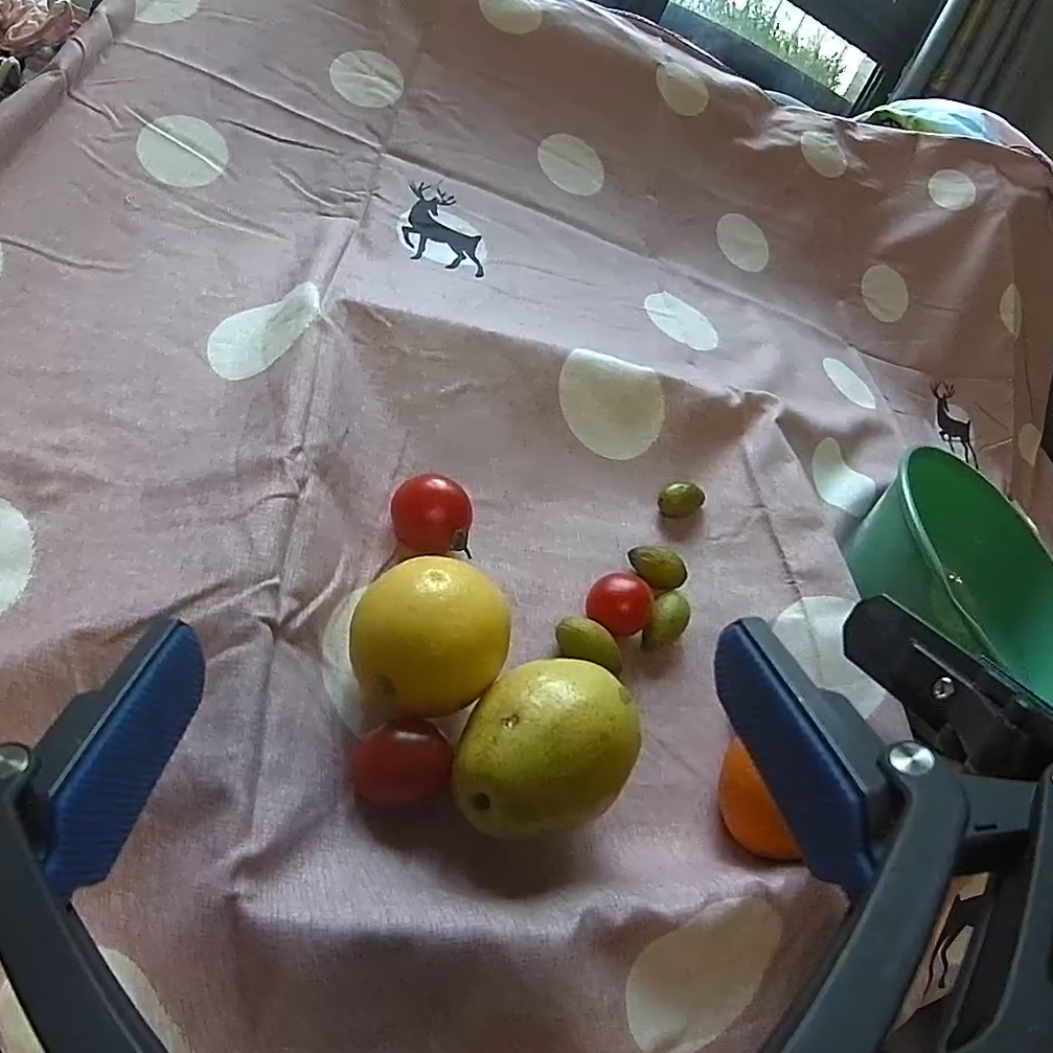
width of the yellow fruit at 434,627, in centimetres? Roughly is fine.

5

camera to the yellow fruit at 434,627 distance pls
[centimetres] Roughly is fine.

18

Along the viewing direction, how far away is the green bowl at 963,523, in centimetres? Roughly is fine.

35

